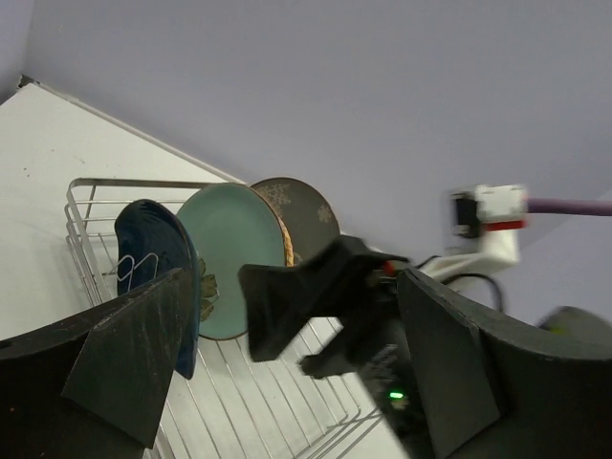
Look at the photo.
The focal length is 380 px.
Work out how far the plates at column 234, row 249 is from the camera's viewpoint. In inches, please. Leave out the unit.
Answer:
19.1
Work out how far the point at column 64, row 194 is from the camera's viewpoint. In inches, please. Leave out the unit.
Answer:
20.9
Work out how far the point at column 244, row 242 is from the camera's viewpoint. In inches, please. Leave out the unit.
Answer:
18.8
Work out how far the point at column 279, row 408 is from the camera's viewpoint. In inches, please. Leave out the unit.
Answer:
20.2
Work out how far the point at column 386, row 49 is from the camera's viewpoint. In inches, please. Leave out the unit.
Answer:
26.0
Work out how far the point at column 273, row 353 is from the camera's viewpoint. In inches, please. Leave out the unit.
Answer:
9.3
